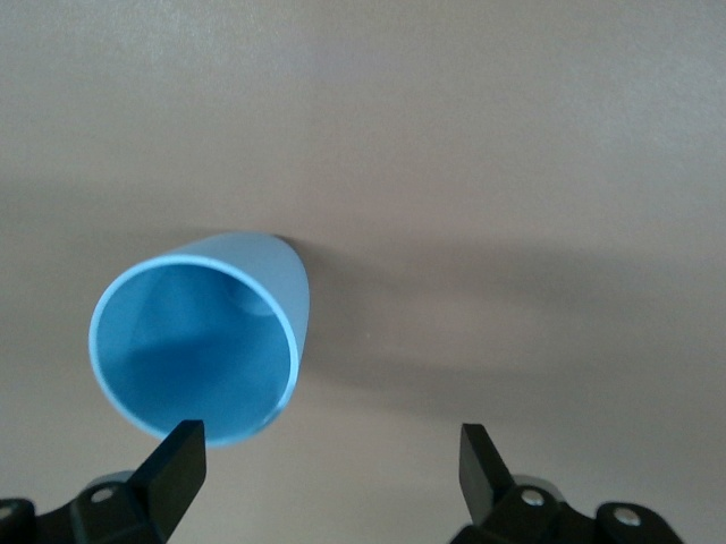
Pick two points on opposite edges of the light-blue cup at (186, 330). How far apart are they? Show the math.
Physical size: about 7.7 cm
Edges: (93, 315), (302, 350)
Size in the image = sqrt((302 - 93)^2 + (350 - 315)^2) = 212 px
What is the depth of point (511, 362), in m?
0.28
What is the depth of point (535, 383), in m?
0.28
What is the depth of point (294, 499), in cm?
30.7
